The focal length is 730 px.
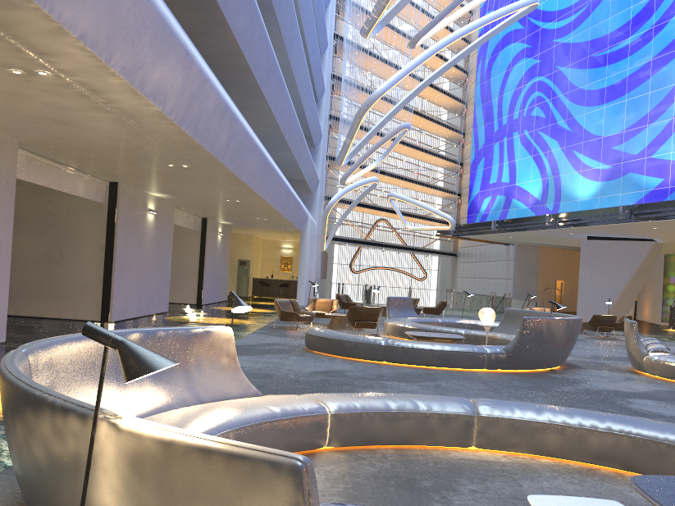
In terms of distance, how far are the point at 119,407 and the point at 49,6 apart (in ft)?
10.7

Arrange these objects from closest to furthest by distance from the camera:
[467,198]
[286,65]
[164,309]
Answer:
[164,309], [286,65], [467,198]

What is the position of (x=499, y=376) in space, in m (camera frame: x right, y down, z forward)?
(2.64, 2.03, 11.91)

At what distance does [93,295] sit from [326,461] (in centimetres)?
1324

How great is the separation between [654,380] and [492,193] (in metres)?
28.4

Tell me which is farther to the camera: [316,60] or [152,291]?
[316,60]

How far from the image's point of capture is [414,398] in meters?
6.56

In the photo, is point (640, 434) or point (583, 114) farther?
point (583, 114)

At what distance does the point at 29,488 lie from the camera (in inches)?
113

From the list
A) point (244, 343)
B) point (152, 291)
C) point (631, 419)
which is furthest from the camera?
point (152, 291)

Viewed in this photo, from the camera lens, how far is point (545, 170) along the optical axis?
35.5 m

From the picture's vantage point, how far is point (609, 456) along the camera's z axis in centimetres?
602

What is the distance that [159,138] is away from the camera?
11310 millimetres

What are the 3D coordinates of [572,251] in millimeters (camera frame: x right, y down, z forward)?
(16335, -104, 50846)

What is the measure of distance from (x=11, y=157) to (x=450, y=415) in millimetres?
9103

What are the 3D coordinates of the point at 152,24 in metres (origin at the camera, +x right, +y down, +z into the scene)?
(-1.98, -2.44, 7.77)

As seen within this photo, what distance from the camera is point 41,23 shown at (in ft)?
20.0

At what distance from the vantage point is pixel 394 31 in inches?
2072

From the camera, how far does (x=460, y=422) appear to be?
638 centimetres

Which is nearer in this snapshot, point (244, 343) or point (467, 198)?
point (244, 343)

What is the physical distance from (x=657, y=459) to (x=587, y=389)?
552 centimetres

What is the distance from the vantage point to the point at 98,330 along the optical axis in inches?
90.0

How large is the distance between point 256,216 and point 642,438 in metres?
21.3
